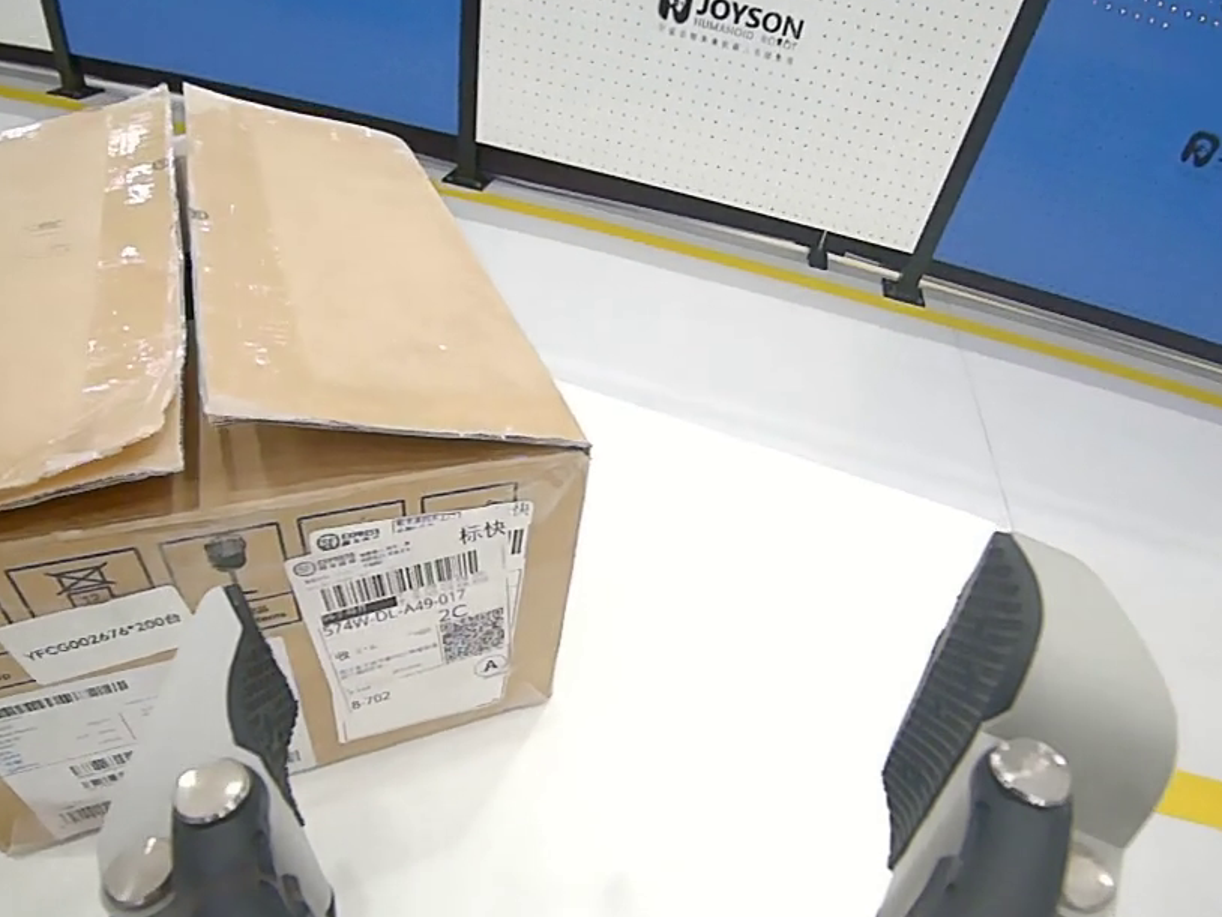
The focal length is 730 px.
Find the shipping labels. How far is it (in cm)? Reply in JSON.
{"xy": [418, 602], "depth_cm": 27.5}
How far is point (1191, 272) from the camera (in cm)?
204.0
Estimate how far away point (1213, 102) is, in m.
1.745
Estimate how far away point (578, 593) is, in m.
0.417
